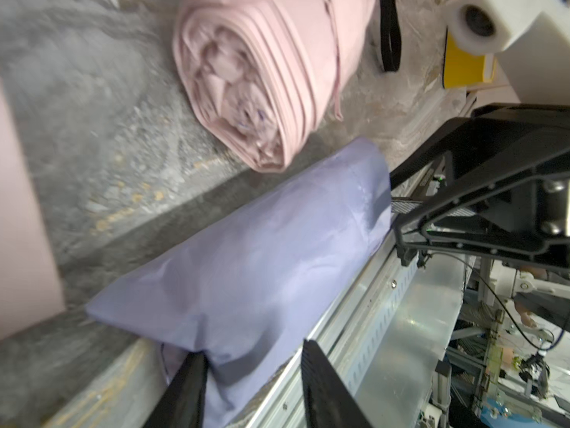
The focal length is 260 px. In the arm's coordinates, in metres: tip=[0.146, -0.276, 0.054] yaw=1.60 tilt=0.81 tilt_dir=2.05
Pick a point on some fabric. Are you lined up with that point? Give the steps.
Fabric: pixel (304, 251)
Spot straight below the gripper: (252, 350)
Gap right in the image ≈ 0.034 m
Gap up in the image ≈ 0.028 m
Image right, in the arm's axes = (cos(yaw), sin(yaw)) = (cos(1.60), sin(1.60)) = (-0.029, 1.000)
Image up, in the arm's axes = (-sin(yaw), cos(yaw)) = (-1.000, -0.029)
Move = gap right × image right + gap up × image up = 0.034 × (-0.029, 1.000) + 0.028 × (-1.000, -0.029) = (-0.029, 0.033) m
Target = tip + move = (0.146, -0.276) + (-0.029, 0.033) = (0.117, -0.243) m
Length of the move = √((-0.029)² + 0.033²) = 0.044 m
Lined up (within 0.02 m)? 0.044 ≥ 0.02, so no
